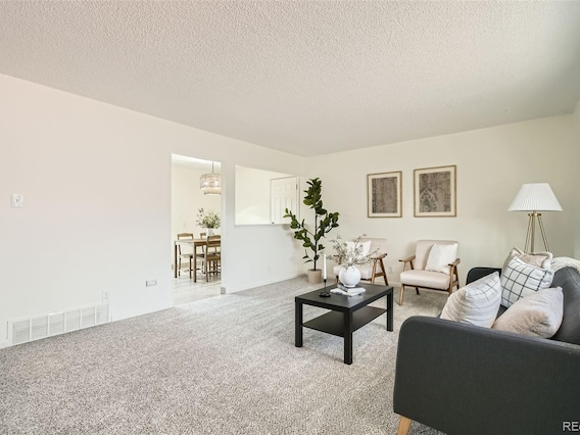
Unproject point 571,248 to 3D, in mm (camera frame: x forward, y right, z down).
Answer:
(3717, 3594, 398)

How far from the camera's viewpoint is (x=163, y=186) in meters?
4.01

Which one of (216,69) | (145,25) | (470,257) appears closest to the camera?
(145,25)

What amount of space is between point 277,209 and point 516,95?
452 centimetres

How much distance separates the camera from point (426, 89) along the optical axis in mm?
2979

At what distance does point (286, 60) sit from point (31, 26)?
1746 millimetres

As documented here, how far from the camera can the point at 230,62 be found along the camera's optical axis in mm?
2521

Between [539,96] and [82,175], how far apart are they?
4976 millimetres

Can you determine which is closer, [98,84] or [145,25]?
[145,25]

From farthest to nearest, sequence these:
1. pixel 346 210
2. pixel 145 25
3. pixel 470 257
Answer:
pixel 346 210
pixel 470 257
pixel 145 25

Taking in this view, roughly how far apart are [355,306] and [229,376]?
1.11 m

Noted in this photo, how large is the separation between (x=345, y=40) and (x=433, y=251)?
3.21 meters

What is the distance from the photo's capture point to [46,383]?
2202 millimetres

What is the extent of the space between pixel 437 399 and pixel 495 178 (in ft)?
12.9

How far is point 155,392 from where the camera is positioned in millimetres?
2045

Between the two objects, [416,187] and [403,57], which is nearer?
[403,57]

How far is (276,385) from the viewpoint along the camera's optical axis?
2.09m

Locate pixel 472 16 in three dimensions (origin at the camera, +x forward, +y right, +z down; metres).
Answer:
(1.90, 1.18, -1.29)

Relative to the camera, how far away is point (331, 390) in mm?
2007

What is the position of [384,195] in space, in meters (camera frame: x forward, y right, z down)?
(5.29, 1.68, -0.39)

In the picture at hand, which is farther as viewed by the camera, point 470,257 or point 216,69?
point 470,257

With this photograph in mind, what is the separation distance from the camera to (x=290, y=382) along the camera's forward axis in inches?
83.9

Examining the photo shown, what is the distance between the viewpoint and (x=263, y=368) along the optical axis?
2.34 m
